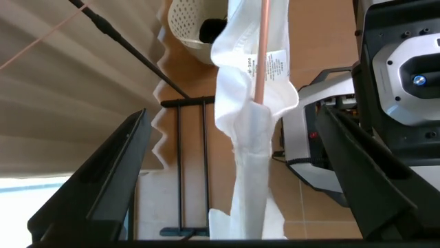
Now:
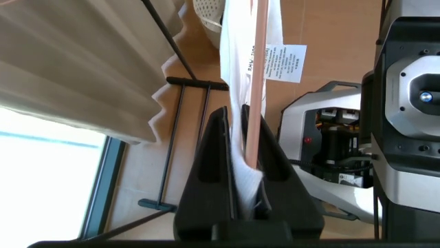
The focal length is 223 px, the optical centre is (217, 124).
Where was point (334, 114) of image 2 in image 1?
[334, 102]
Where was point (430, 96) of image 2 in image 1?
[423, 79]
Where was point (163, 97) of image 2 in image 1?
[161, 122]
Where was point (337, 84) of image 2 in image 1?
[329, 72]
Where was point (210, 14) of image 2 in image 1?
[188, 31]
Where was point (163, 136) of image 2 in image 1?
[169, 160]
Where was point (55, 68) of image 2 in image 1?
[46, 127]
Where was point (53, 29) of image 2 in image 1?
[36, 90]
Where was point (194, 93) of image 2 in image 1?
[190, 111]
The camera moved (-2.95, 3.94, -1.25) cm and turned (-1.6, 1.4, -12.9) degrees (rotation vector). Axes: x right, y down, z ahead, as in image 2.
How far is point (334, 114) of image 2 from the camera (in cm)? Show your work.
In image 1: (334, 102)
Lens distortion: small
Corrected for the turn = (334, 102) rotated by (1.6, -1.4, 12.9) degrees = (330, 122)
Shift in y = 122 - 114 = 8 px, too small to triangulate
Depth by eye ~ 104.9 cm
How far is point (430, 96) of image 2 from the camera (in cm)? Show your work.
In image 1: (423, 79)
Lens distortion: too large to triangulate
Depth by eye ~ 37.4 cm
